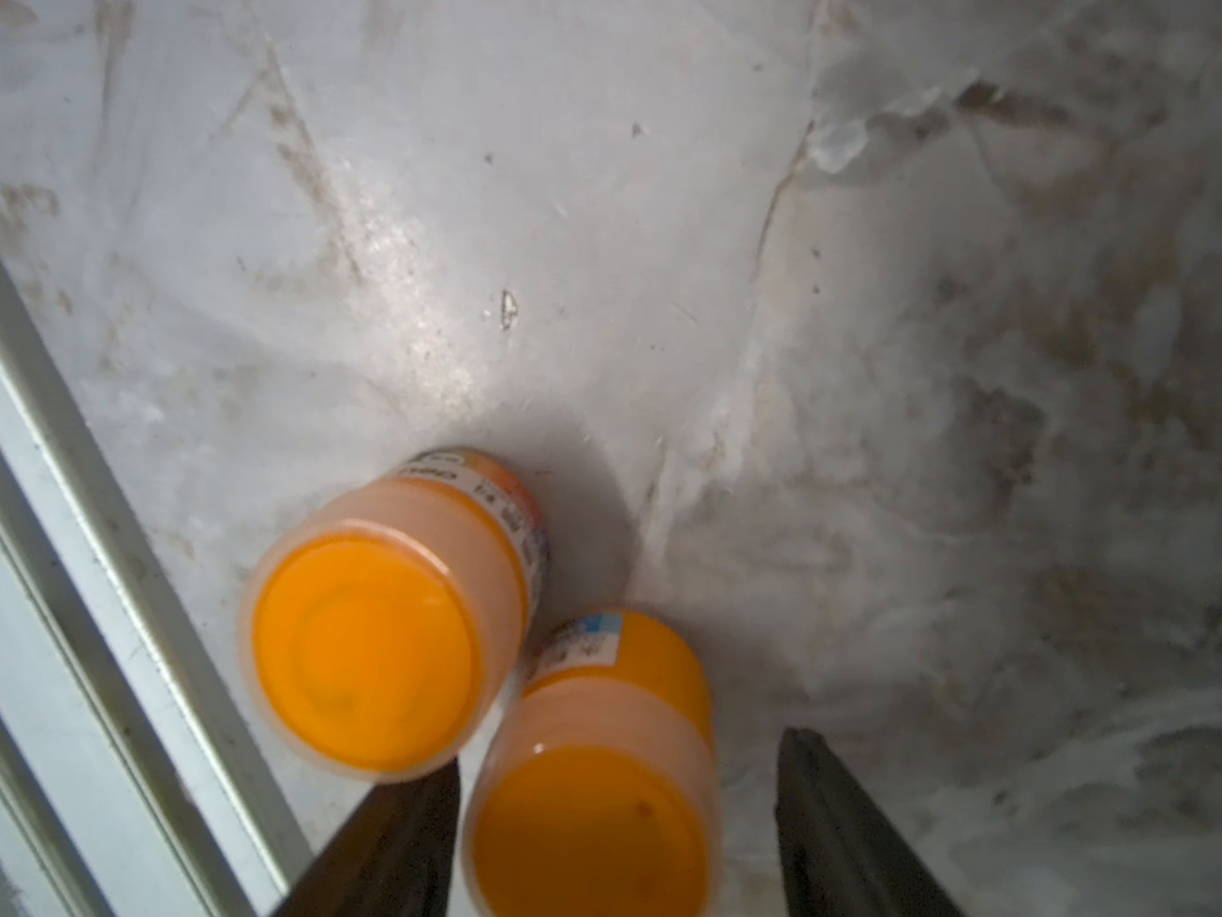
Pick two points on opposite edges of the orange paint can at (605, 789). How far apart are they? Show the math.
Actual span ≈ 3.1 cm
Opposite edges: (474, 789), (718, 789)
Apparent span = 718 − 474 = 244 px
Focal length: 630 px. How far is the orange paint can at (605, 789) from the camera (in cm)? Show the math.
Distance from the camera = focal length × actual span ÷ apparent span = 630 × 3.1 ÷ 244 = 8.0 cm
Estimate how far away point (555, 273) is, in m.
0.102
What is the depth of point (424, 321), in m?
0.105
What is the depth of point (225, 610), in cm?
11.7
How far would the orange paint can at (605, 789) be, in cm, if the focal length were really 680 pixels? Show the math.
Distance from the camera = focal length × actual span ÷ apparent span = 680 × 3.1 ÷ 244 = 8.6 cm
